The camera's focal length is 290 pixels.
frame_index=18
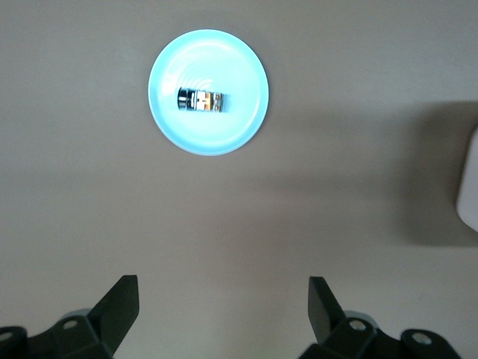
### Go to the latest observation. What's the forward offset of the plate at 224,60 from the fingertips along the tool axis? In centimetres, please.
29.8cm

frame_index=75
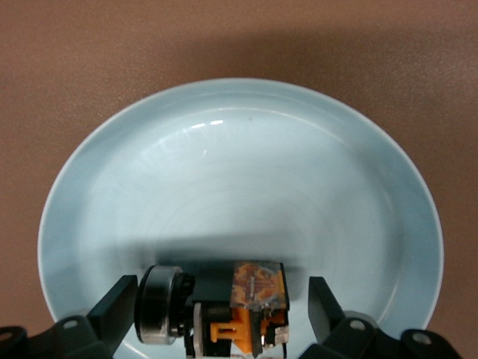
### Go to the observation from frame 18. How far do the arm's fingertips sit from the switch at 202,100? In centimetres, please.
32.2cm

